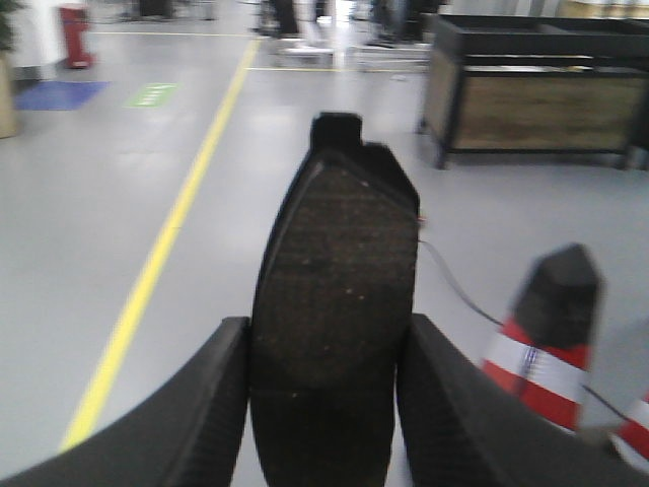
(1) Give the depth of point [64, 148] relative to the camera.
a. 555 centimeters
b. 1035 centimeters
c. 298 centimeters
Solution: c
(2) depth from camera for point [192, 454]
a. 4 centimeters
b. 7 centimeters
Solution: b
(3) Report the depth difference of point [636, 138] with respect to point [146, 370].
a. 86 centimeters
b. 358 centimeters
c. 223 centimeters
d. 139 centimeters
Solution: d
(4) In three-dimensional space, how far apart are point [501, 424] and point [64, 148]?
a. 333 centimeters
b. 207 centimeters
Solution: a
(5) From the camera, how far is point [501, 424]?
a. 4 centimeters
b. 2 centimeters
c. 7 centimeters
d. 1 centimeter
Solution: c
